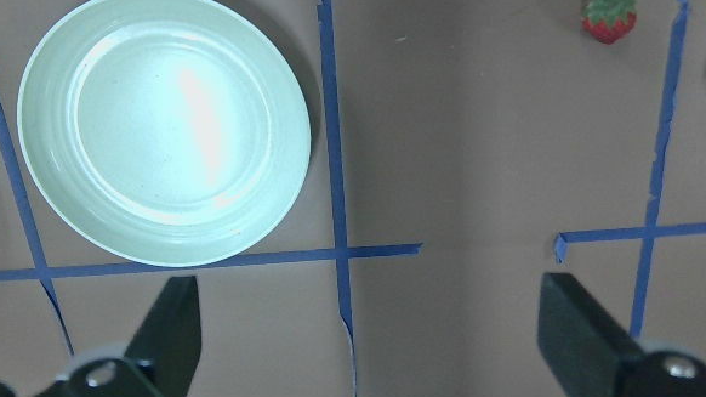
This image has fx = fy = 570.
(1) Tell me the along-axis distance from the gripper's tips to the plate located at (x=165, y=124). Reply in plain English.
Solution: Something like 244 millimetres.
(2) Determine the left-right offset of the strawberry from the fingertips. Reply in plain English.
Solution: I'd say 158 millimetres to the right.
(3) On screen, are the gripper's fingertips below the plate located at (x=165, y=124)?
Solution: Yes.
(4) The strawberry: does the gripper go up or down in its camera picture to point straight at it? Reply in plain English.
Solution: Go up to aim at the strawberry.
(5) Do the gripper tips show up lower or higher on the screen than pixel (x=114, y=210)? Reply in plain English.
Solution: In the image, the gripper tips appear lower than pixel (x=114, y=210).
